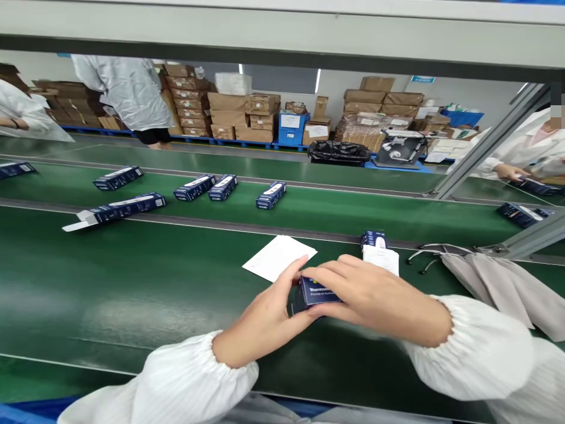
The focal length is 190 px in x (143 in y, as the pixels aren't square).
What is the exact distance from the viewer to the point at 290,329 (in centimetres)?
20.9

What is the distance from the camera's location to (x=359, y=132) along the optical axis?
10.223 ft

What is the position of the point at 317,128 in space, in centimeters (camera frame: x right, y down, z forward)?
(58.2, -184.6, 318.9)

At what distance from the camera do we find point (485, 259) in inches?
15.21

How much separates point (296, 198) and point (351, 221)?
21.8 centimetres

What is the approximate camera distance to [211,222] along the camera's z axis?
22.24 inches

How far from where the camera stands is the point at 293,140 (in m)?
3.287

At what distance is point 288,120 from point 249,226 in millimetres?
3244

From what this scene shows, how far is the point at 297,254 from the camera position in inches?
18.16

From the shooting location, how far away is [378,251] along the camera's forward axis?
0.411 m

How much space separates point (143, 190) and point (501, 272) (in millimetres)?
1073

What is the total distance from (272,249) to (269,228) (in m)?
0.088

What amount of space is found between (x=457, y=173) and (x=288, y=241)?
0.698m

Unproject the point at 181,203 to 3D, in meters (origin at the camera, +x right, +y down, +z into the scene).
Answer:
(-0.334, -0.037, 0.658)

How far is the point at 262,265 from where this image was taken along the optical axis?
43.5cm

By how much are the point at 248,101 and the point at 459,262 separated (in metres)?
3.530

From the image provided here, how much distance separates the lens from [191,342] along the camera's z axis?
0.709 ft

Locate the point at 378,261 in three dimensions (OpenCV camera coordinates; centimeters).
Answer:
(20.2, 13.9, 38.6)
